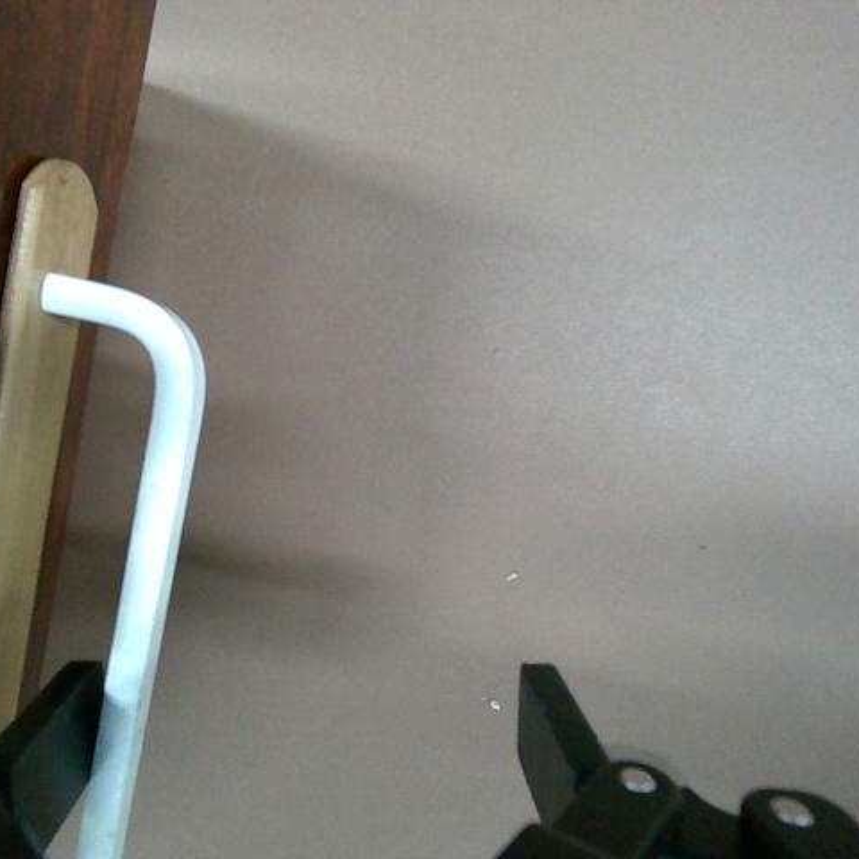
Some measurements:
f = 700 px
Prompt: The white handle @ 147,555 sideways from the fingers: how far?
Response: Left 29 millimetres.

